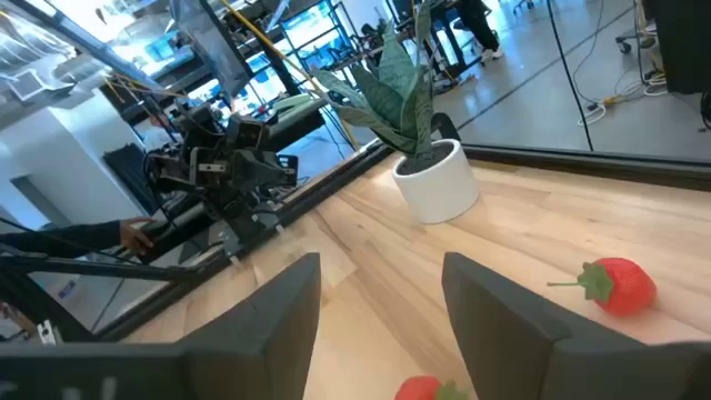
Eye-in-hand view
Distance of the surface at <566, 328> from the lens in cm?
6.2
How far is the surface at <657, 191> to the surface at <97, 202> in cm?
556.4
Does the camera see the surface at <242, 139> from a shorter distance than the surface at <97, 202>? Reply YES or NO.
YES
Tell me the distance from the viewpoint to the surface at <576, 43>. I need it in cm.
341.2
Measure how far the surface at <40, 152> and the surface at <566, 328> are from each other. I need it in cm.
571.6
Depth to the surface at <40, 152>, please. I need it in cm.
429.2
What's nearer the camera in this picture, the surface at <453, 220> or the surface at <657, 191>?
surface at <657, 191>
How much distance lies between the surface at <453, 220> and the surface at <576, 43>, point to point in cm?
388.9
